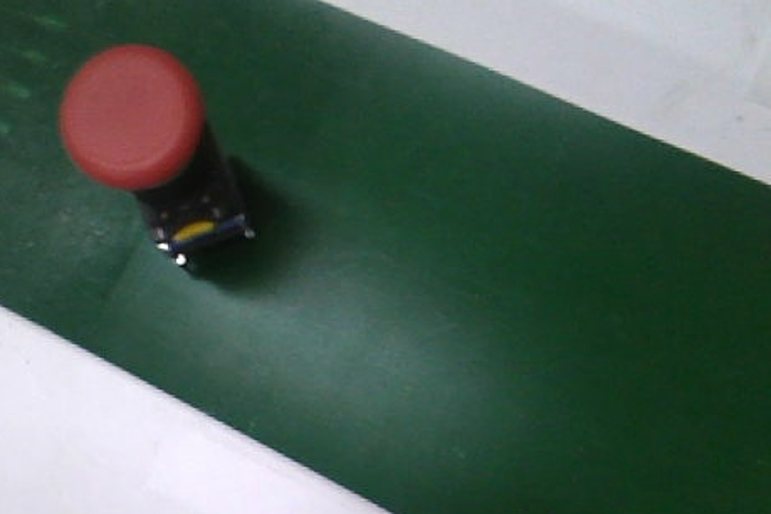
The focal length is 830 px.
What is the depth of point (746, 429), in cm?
25.6
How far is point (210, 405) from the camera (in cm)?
27.9
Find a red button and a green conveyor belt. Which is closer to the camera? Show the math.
Red button: pixel (133, 111), depth: about 20.7 cm
Green conveyor belt: pixel (506, 313), depth: about 27.0 cm
Compare the depths: 20.7 < 27.0
Closer: red button
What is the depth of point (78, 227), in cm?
29.5
